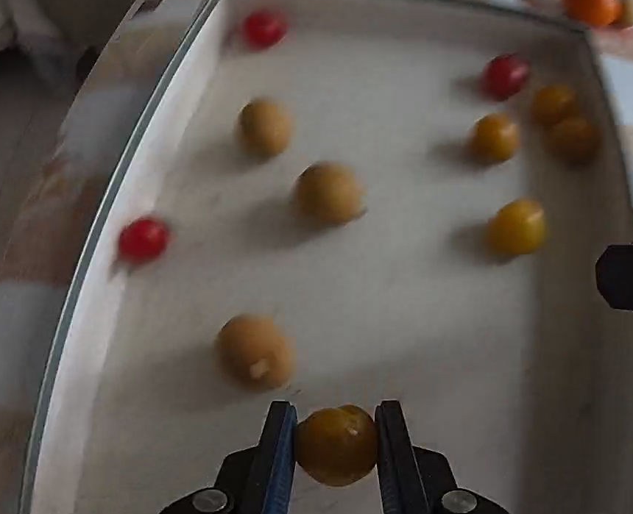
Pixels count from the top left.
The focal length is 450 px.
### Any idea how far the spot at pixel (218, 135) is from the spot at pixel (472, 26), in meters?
0.148 m

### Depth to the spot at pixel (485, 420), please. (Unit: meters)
0.147 m

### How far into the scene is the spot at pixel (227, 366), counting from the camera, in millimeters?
143 mm

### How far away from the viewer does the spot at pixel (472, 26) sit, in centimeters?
21.7 cm

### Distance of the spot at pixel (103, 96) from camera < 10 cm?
No

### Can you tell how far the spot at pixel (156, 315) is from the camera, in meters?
0.176 m

